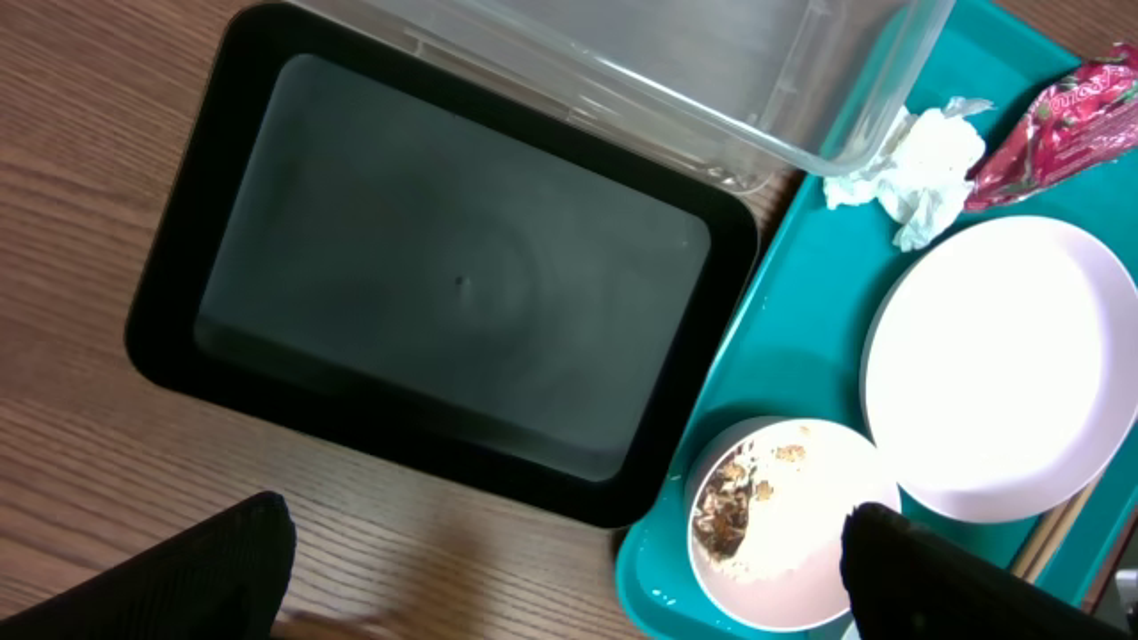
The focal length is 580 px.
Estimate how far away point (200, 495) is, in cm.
31.5
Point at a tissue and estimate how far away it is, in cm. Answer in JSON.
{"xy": [914, 176], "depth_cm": 31.3}
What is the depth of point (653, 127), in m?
0.312
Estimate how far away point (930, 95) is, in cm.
33.5
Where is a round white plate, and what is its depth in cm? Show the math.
Pixel: (1001, 367)
Opposite edges: (1000, 219), (1000, 520)
Size in pixels = 520 − 219 = 301 px
Actual size ≈ 18.6 cm
Distance from the camera = focal length × actual size / size in pixels = 580 × 18.6 / 301 = 35.8 cm
